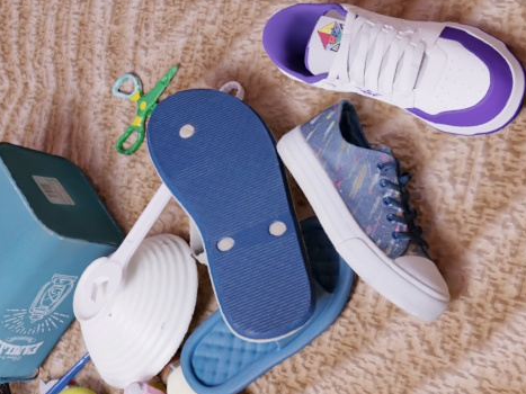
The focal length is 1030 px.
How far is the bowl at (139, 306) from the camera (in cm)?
110.1
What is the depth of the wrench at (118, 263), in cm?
106.3
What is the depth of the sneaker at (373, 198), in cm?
90.2
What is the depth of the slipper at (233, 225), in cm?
98.0
